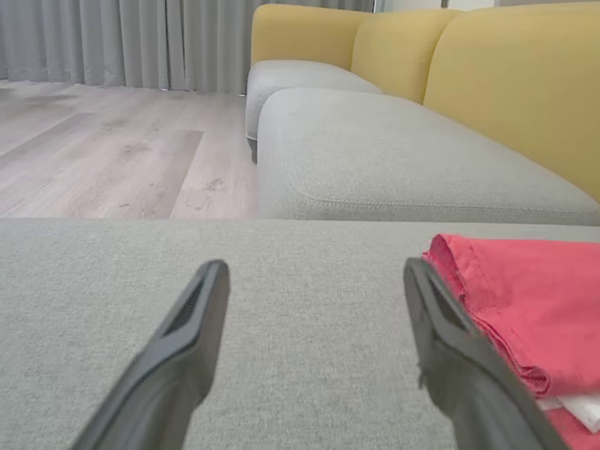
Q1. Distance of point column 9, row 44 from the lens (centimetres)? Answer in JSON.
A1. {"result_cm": 327.2}

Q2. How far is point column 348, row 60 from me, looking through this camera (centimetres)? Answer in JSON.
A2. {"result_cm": 270.5}

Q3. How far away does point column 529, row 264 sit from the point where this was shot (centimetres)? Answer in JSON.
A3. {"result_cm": 29.1}

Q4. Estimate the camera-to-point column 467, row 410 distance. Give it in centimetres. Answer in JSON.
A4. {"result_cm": 7.3}

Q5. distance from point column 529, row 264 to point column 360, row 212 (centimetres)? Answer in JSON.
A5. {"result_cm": 35.3}

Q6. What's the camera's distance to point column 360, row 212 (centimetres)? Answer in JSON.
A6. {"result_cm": 63.5}

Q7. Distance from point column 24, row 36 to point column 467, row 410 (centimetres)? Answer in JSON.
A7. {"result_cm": 403.3}

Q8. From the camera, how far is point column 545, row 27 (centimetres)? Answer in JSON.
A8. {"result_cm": 99.2}

